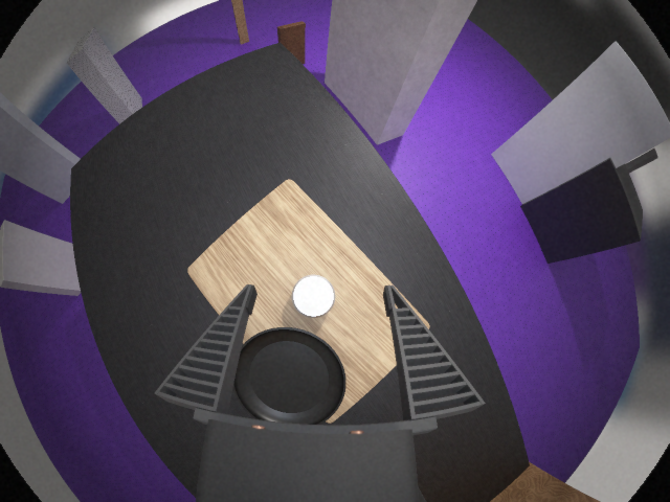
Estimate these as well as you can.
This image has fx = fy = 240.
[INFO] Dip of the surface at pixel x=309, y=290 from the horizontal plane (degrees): 0
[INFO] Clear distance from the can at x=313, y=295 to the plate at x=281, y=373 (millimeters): 26
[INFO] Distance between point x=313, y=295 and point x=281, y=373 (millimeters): 185
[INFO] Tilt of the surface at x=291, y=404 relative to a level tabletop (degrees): 0
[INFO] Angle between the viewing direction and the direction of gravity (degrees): 12
